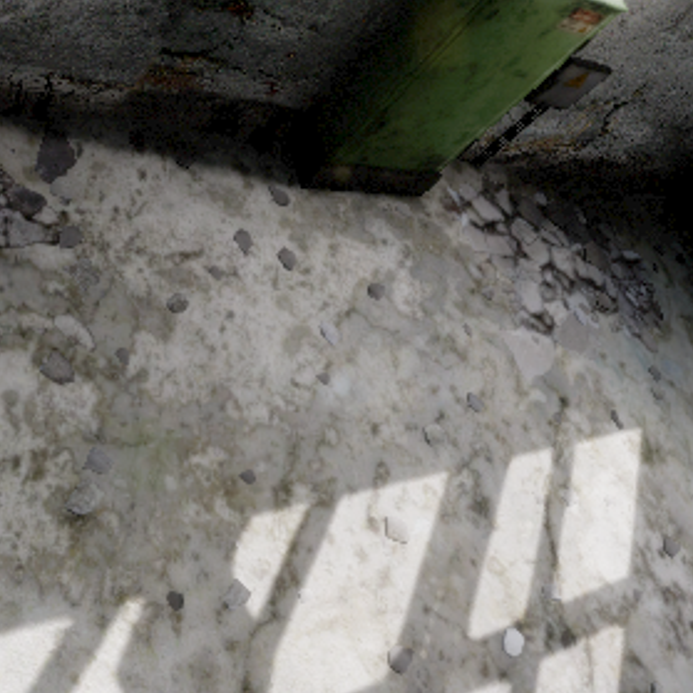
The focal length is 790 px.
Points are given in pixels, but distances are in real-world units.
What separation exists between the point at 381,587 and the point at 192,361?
1.88 metres

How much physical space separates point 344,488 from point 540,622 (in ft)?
5.82

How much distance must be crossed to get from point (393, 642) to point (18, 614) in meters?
2.31

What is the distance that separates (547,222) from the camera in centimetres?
846

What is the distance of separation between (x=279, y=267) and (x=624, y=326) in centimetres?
419

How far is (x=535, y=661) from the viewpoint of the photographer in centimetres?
588

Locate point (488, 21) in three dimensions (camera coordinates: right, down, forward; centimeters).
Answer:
(97, -225, 526)

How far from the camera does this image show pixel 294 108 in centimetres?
628

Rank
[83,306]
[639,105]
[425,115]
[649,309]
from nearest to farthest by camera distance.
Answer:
[83,306]
[425,115]
[639,105]
[649,309]

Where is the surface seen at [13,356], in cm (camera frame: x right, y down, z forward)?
(-193, 3, 454)

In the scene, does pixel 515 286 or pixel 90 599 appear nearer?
pixel 90 599

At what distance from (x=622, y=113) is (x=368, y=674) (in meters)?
6.14

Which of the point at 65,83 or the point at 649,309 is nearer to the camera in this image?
the point at 65,83

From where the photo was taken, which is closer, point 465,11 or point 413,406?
point 465,11

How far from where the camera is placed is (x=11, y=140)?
5098 mm

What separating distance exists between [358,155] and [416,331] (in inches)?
60.0

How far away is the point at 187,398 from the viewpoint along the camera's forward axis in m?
5.10

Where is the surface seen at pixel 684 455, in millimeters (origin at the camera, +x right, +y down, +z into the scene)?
(3210, 970, 8052)

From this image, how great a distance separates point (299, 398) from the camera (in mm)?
5626

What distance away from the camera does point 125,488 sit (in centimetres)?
463

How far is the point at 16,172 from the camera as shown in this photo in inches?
198

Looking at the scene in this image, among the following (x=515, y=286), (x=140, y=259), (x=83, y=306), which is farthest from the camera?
(x=515, y=286)

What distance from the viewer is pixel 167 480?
4804 millimetres
